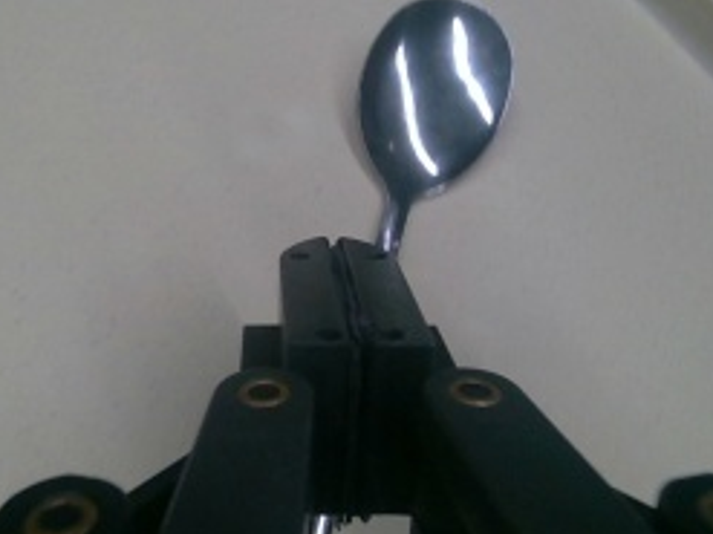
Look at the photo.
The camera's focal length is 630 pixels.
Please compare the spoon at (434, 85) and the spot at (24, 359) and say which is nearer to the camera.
The spot at (24, 359).

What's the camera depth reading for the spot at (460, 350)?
Approximately 0.136 metres.

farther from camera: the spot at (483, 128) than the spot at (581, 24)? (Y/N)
N.

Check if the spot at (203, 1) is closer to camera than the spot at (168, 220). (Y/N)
N.

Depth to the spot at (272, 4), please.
Approximately 0.170 metres.

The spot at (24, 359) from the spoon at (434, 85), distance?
Approximately 0.107 metres.

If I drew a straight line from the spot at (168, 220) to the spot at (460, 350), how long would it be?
Approximately 0.069 metres.

